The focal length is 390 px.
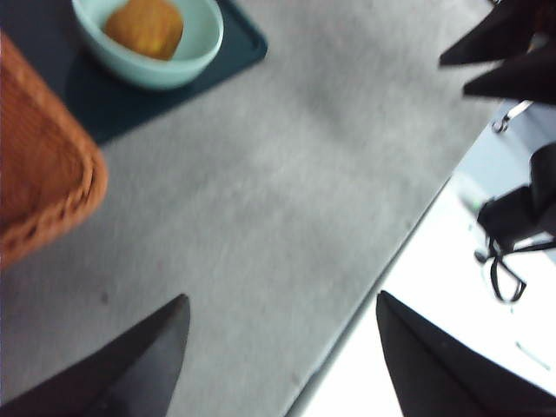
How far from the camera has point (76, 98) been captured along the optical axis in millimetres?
328

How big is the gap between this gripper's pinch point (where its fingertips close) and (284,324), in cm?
22.1

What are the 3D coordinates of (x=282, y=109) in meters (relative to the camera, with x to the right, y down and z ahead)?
(-0.002, -0.111, 0.437)

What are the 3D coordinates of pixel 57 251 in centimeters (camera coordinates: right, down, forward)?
(-15.9, 3.0, 27.9)

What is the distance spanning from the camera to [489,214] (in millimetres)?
490

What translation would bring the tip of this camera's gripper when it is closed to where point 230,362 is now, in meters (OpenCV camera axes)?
(-0.042, 0.087, 0.178)

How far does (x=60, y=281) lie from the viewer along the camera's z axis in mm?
272

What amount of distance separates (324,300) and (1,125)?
11.21 inches

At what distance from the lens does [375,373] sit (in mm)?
353

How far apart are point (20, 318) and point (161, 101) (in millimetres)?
210

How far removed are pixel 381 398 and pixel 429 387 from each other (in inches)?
11.52

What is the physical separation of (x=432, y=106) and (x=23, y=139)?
0.507 metres

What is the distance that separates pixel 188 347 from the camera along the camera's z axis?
0.958ft

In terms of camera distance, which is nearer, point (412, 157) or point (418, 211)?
point (418, 211)

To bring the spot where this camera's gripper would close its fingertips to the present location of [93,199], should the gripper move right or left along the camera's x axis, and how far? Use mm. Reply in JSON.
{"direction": "left", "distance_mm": 118}

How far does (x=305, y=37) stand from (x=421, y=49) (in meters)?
0.227

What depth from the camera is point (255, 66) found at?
0.443 m

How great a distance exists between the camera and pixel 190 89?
38.4 cm

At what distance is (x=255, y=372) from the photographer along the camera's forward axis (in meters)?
0.306

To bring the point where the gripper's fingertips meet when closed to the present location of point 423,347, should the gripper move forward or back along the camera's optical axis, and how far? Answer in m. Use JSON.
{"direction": "back", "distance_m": 0.035}

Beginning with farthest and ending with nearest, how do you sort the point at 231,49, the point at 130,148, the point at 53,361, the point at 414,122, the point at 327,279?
the point at 414,122
the point at 231,49
the point at 327,279
the point at 130,148
the point at 53,361

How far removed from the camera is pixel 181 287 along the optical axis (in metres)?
0.307

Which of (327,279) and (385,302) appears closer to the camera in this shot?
(385,302)

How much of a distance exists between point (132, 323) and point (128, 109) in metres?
0.182

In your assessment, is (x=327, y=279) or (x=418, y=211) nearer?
(x=327, y=279)

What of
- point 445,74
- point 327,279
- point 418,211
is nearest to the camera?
point 327,279

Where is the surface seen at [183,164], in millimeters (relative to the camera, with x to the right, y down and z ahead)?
(-90, -40, 352)
